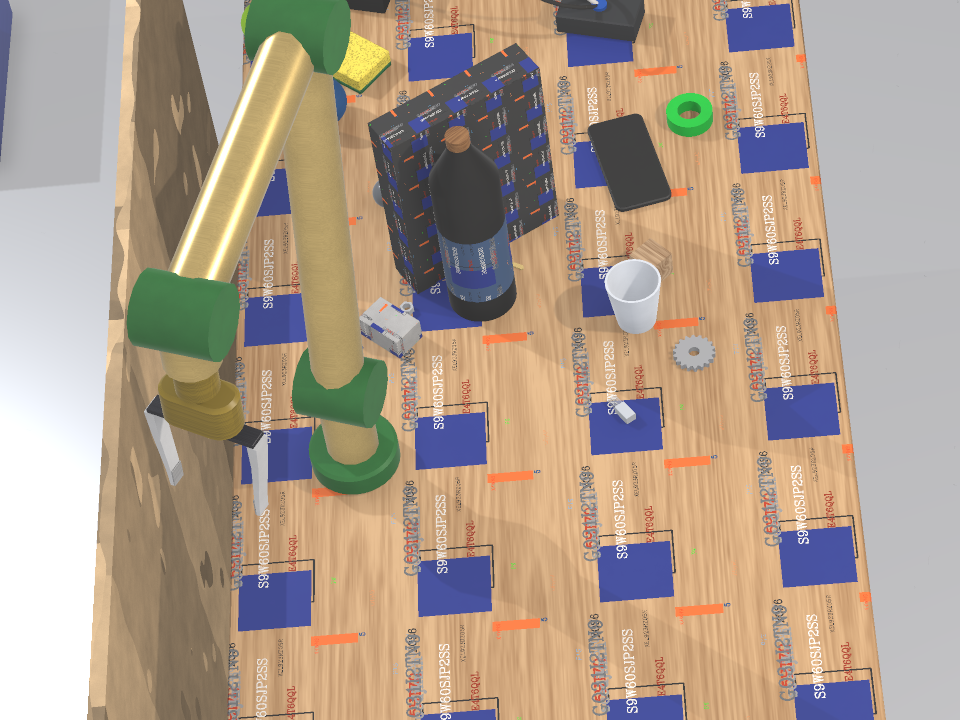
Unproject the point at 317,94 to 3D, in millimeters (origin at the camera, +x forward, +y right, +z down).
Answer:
(3662, -180, -294)

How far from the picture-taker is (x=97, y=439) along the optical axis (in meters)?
4.993

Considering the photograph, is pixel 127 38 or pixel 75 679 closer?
pixel 127 38

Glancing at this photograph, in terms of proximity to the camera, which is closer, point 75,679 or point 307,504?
point 307,504

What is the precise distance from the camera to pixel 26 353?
16.768ft

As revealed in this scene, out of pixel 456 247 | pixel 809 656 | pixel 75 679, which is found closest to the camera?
pixel 809 656

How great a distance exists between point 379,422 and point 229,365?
0.860m

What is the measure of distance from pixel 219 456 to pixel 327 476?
70.3 cm

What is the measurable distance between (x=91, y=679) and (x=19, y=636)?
106.9cm

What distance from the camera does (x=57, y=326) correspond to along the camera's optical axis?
5.138 m

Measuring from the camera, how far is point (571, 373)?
4181 millimetres

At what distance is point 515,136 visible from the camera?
4184 millimetres

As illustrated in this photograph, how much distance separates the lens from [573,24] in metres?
4.525

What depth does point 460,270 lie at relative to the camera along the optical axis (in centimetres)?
417.3

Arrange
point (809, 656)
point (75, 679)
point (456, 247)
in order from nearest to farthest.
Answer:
point (809, 656) → point (456, 247) → point (75, 679)

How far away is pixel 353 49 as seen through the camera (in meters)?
4.530

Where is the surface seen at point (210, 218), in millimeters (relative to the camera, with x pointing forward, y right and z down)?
(3484, -284, -149)

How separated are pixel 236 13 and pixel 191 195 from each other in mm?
881

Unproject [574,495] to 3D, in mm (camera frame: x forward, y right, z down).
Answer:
(4064, 116, 167)

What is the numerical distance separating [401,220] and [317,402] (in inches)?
12.40

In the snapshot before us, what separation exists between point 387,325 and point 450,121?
11.48 inches

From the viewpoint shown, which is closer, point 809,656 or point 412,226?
point 809,656

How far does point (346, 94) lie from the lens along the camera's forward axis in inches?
177.85
